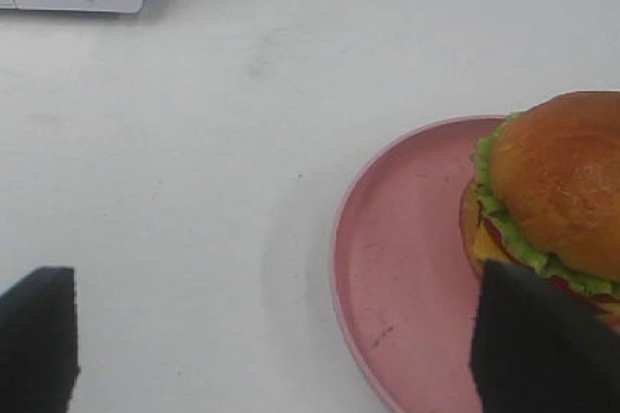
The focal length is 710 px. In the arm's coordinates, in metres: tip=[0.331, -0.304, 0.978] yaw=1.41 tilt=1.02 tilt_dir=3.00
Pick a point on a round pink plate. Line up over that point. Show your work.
Round pink plate: pixel (405, 288)
Where the gripper would land: below the image
Error right in the image ≈ 0.073 m
Error up in the image ≈ 0.120 m
Image right, in the arm's axes = (cos(yaw), sin(yaw)) = (cos(1.41), sin(1.41)) = (0.160, 0.987)
Image up, in the arm's axes = (-sin(yaw), cos(yaw)) = (-0.987, 0.160)
Move = error right × image right + error up × image up = 0.073 × (0.160, 0.987) + 0.120 × (-0.987, 0.160) = (-0.107, 0.091) m
Goal = tip + move = (0.331, -0.304) + (-0.107, 0.091) = (0.224, -0.213) m
Distance to move = √((-0.107)² + 0.091²) = 0.140 m
Lined up before the move (within 0.02 m)? 0.140 ≥ 0.02, so no
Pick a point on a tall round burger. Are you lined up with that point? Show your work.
Tall round burger: pixel (599, 201)
Where the gripper would land: below the image
Error right in the image ≈ 0.146 m
Error up in the image ≈ 0.121 m
Image right, in the arm's axes = (cos(yaw), sin(yaw)) = (cos(1.41), sin(1.41)) = (0.160, 0.987)
Image up, in the arm's axes = (-sin(yaw), cos(yaw)) = (-0.987, 0.160)
Move = error right × image right + error up × image up = 0.146 × (0.160, 0.987) + 0.121 × (-0.987, 0.160) = (-0.096, 0.163) m
Goal = tip + move = (0.331, -0.304) + (-0.096, 0.163) = (0.235, -0.141) m
Distance to move = √((-0.096)² + 0.163²) = 0.189 m
Lined up (within 0.02 m)? 0.189 ≥ 0.02, so no
